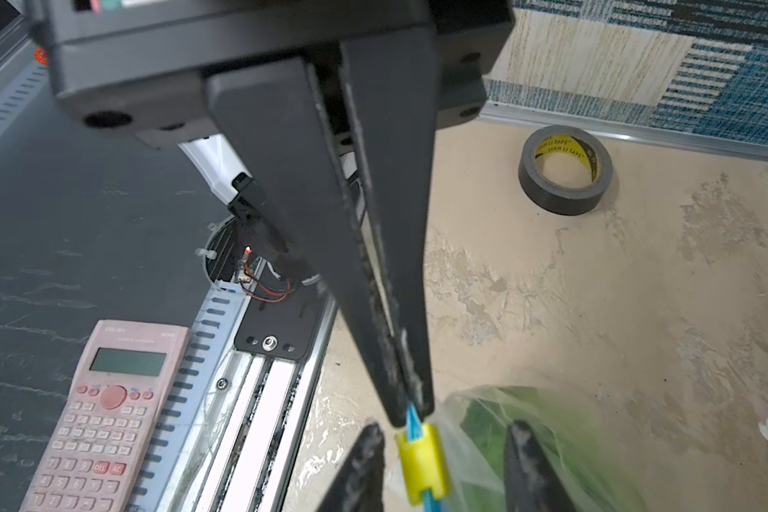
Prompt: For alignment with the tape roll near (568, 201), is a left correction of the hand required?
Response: no

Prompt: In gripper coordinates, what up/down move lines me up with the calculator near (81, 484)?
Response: 24.2 centimeters down

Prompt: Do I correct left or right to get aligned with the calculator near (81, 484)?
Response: left

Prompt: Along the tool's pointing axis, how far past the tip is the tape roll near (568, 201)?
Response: 37.9 centimeters

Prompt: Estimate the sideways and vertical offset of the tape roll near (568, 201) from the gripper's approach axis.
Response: 13.6 centimeters right and 12.2 centimeters down

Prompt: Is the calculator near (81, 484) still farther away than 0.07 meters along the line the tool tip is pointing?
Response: yes

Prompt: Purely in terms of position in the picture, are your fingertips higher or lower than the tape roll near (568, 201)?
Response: lower

